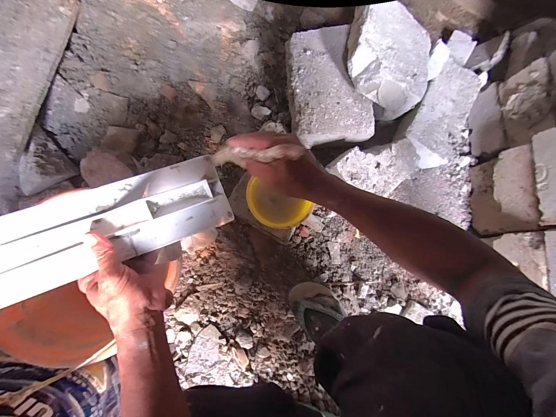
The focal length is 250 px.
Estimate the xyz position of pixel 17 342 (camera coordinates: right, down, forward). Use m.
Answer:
(-0.409, 0.211, 0.386)

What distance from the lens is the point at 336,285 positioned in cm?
63.1

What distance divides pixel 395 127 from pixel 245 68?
44.8cm

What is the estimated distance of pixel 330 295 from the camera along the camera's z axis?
0.59 meters

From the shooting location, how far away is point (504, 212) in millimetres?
557

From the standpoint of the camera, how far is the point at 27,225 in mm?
266

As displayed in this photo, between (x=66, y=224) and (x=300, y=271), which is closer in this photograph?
(x=66, y=224)

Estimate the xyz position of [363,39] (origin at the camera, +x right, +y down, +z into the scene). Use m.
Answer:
(0.180, -0.354, 0.516)

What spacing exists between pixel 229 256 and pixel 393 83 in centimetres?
55.5

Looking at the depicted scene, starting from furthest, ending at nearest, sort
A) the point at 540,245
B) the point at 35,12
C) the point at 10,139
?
1. the point at 35,12
2. the point at 10,139
3. the point at 540,245

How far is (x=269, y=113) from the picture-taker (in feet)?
2.16

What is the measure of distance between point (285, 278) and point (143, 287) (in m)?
0.38

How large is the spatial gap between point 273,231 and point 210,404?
328mm

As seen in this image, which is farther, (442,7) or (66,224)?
(442,7)

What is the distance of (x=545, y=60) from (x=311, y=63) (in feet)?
1.63

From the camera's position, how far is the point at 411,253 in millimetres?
324

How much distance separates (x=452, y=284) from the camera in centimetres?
29.6

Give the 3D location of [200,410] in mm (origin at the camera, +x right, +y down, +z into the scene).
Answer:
(-119, 313, 380)

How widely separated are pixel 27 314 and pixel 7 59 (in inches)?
24.11

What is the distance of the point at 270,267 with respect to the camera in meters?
0.62

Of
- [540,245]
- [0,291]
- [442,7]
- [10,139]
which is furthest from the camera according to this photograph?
[442,7]

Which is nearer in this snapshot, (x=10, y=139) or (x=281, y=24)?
(x=10, y=139)

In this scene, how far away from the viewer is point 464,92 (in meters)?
0.65
